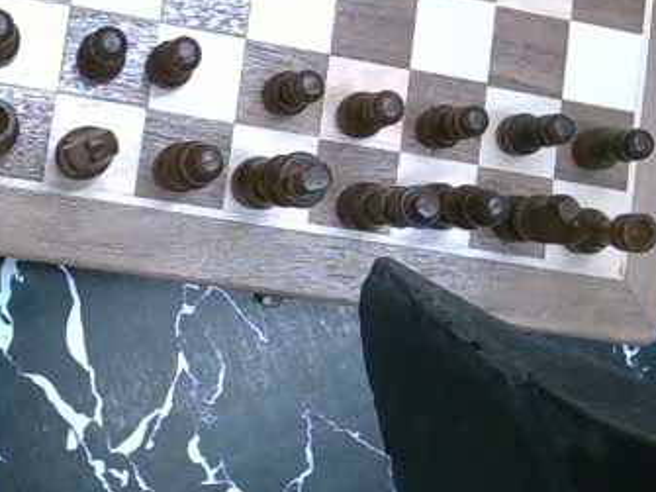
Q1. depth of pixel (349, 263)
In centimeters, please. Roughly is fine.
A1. It's 31 cm away.

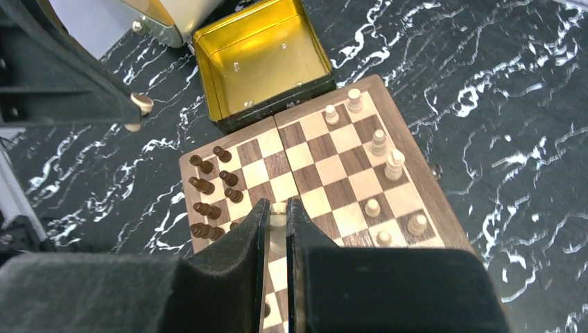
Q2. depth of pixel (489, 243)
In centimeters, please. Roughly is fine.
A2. It's 31 cm away.

